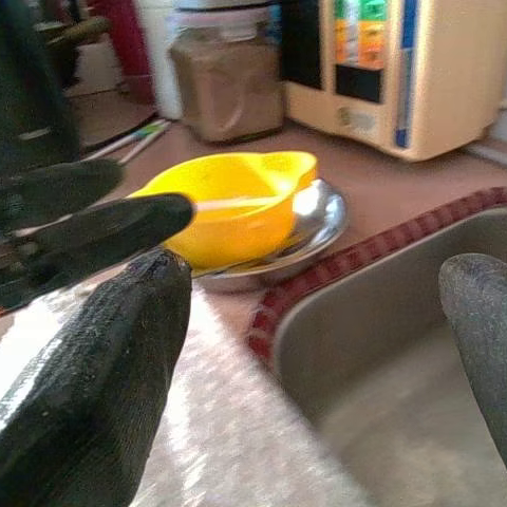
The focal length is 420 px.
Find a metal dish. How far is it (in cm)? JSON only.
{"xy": [318, 206], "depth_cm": 31.5}
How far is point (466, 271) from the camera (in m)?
0.089
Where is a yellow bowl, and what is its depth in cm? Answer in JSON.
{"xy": [233, 235], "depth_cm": 26.0}
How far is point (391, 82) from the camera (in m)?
0.377
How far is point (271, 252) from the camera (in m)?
0.281
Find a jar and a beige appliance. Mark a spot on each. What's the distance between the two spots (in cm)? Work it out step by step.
Jar: pixel (225, 58), depth ≈ 45.8 cm
Beige appliance: pixel (400, 76), depth ≈ 36.8 cm
Offset in the image plane ≈ 17.8 cm
Depth offset = 45.8 - 36.8 = 9.0 cm
Total distance = sqrt(offset in the image plane^2 + depth offset^2) = sqrt(17.8^2 + 9.0^2) = 19.9 cm
